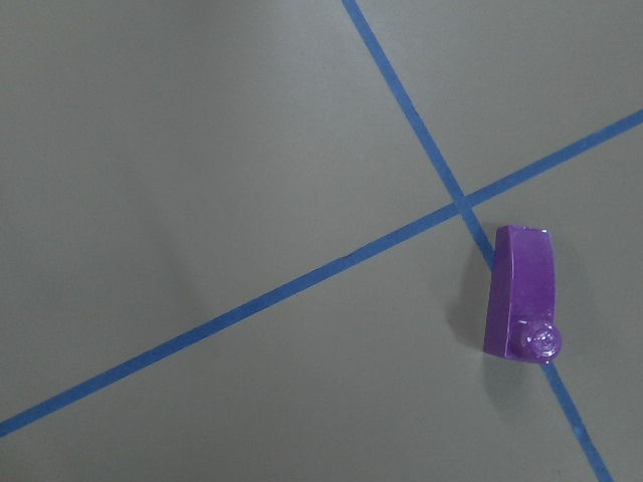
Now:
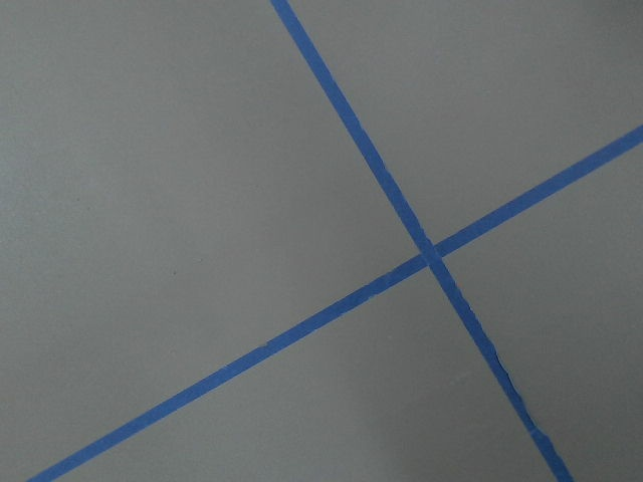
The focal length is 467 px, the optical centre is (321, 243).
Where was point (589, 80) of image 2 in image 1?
[130, 297]
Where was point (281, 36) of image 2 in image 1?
out of view
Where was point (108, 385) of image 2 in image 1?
out of view
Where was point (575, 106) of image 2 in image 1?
[115, 319]
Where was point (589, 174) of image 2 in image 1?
[120, 381]
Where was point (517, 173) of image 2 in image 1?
[60, 373]
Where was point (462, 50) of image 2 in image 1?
[28, 257]
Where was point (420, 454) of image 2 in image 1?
out of view
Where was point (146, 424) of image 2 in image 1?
out of view
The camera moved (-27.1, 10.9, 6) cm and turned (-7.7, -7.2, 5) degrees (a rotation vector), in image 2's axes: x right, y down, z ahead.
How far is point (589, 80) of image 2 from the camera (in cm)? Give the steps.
Same point in image 1: (130, 297)
Lens distortion: small
With the camera's turn undone = (130, 297) rotated by (7.7, 7.2, -5) degrees = (199, 246)
Disparity in x = 199 - 589 = -390 px
Pixels from centre = 199 - 321 = -122 px
Depth = (focal length × move right - pixels from centre × move ahead) / disparity = (467 × (-27.1) - (-122) × 6) / (-390) = (-12655.7 - (-732)) / (-390) = -11923.7 / (-390) = 30.6 cm
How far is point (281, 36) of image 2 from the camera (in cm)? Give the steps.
Same point in image 1: out of view, so can't triangulate
Estimated depth ≈ 33.3 cm
